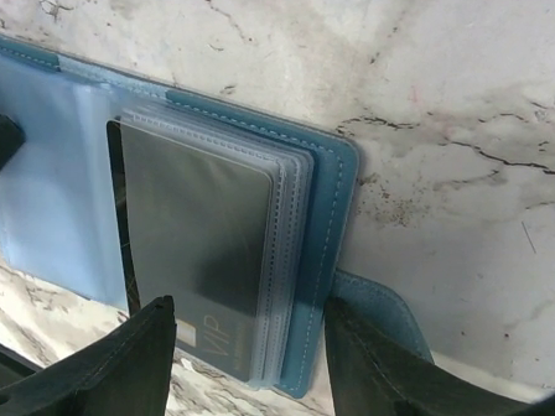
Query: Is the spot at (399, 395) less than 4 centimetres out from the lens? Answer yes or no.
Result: No
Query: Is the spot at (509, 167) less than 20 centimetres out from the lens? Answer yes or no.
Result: Yes
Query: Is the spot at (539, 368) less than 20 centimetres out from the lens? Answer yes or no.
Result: Yes
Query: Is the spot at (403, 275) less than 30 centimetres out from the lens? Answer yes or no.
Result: Yes
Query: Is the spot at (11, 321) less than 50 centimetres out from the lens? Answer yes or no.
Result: Yes
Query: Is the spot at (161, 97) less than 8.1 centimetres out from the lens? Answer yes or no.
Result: No
